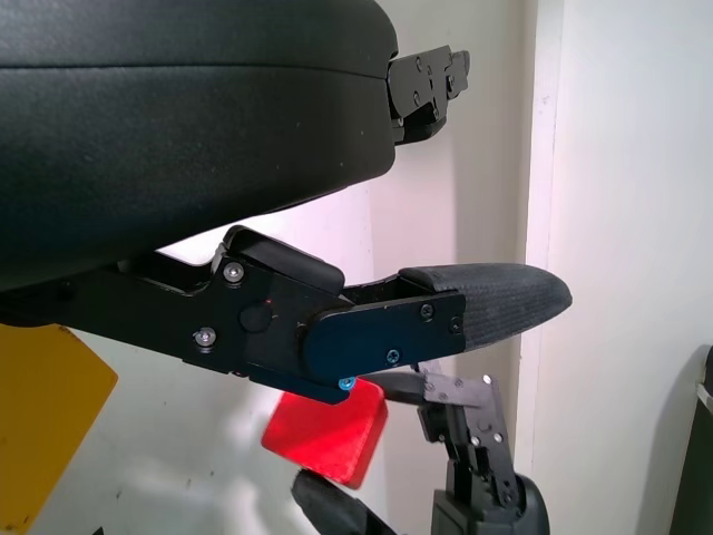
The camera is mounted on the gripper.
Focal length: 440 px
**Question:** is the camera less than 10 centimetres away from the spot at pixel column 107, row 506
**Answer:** Nope

